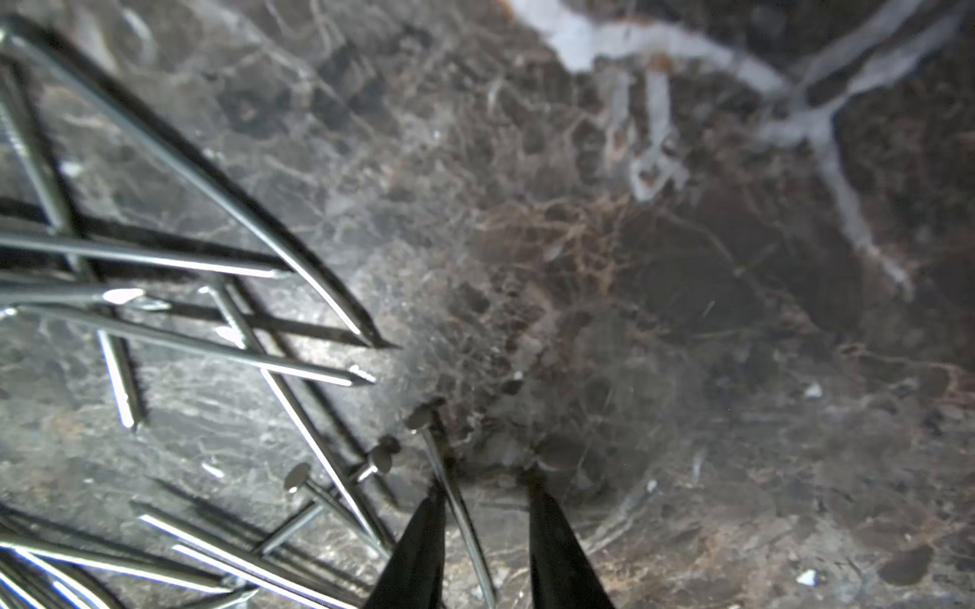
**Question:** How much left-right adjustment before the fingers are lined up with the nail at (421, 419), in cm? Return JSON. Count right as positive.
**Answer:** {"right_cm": -1.6}

